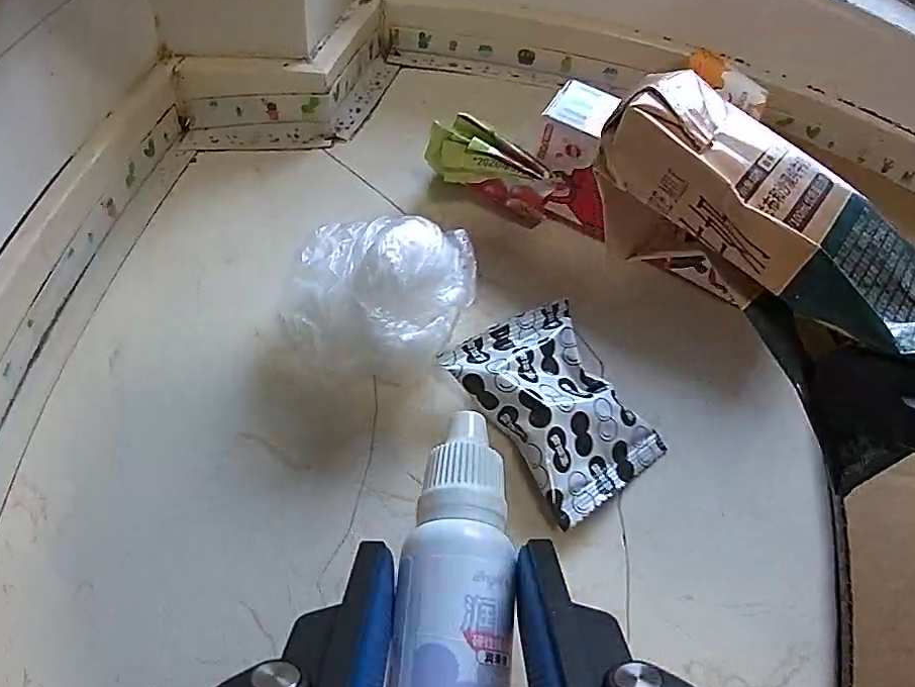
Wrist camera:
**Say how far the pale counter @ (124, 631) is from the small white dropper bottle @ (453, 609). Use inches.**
roughly 5.2 inches

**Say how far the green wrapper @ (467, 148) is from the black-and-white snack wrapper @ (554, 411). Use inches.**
roughly 4.8 inches

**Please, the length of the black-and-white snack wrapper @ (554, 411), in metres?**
roughly 0.075 metres

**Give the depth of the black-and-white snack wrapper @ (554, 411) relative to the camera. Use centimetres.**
roughly 20.4 centimetres

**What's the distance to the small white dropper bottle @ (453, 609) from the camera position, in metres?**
roughly 0.109 metres

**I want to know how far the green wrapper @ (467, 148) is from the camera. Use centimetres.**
roughly 24.8 centimetres

